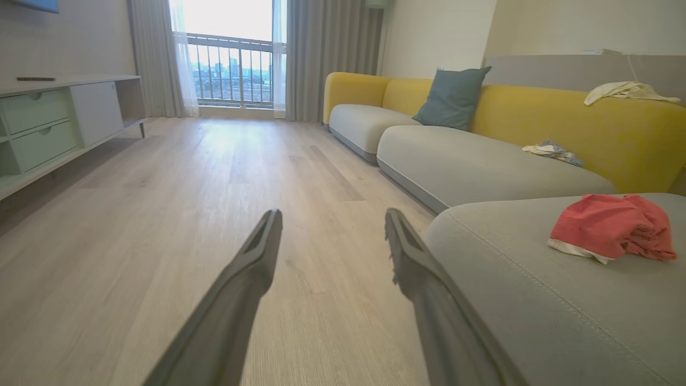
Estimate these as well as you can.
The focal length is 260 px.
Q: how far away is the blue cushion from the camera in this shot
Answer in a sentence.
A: From where the picture was taken, the blue cushion is about 5.9 ft away.
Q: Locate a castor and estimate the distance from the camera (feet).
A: No castor in view, so I can't say.
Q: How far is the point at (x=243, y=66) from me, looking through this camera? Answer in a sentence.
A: From the look of it, the point at (x=243, y=66) is 10.7 ft from the camera.
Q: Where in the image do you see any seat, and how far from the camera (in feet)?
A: (x=514, y=289), 1.5 ft
